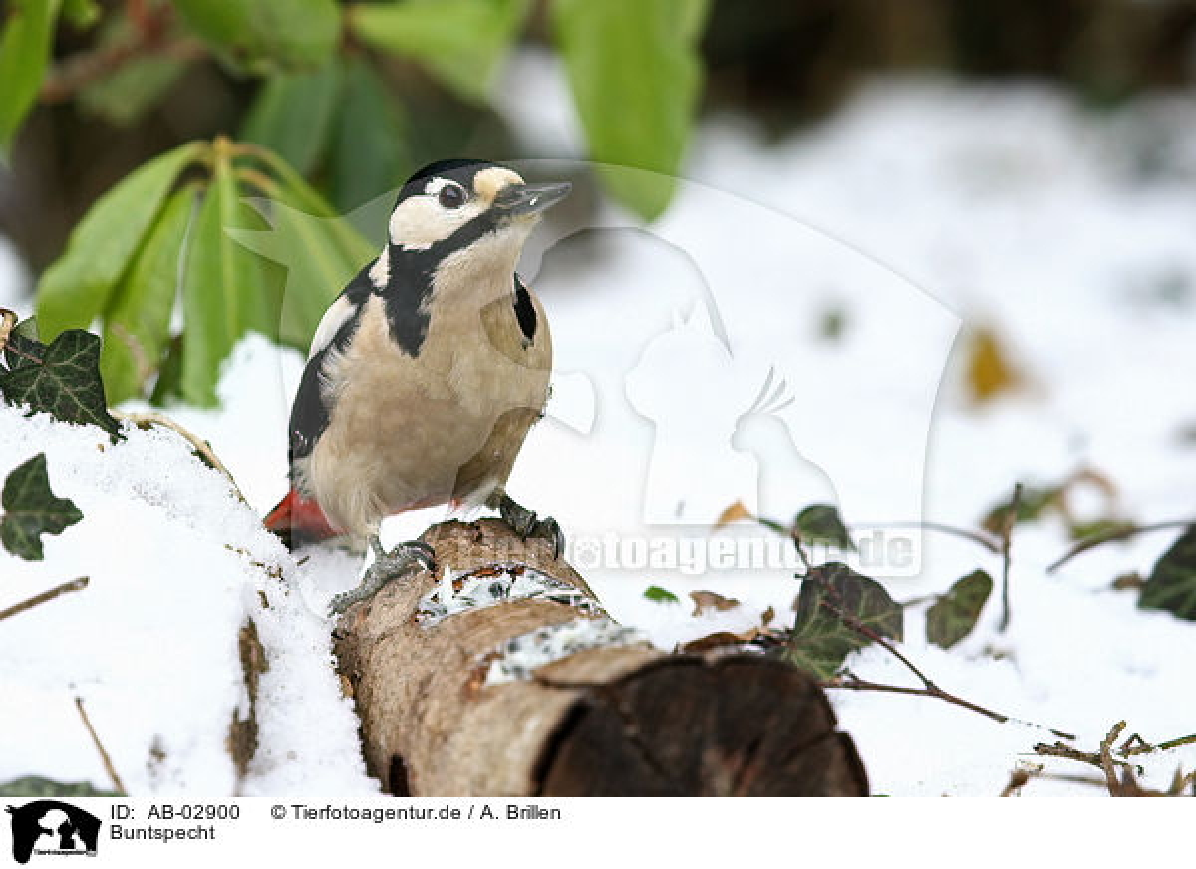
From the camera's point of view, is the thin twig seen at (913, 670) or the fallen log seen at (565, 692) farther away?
My answer is the thin twig.
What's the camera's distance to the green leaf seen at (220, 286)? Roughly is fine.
The depth is 82 cm.
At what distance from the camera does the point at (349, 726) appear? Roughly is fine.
Its depth is about 64 cm.
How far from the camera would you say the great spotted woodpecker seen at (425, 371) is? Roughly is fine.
Estimated at 69 cm.
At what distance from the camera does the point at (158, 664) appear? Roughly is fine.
60 cm, roughly.
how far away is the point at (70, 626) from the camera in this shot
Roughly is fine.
It's about 60 cm away.
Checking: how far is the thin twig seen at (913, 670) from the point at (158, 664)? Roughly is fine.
approx 26 cm
